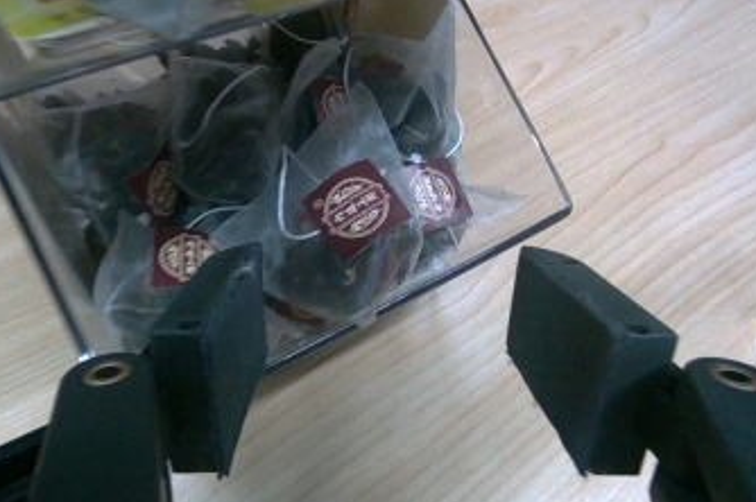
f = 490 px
The maroon label at pixel (356,206) measures 19 millimeters across.
From where the picture was taken, the maroon label at pixel (356,206) is about 118 millimeters away.
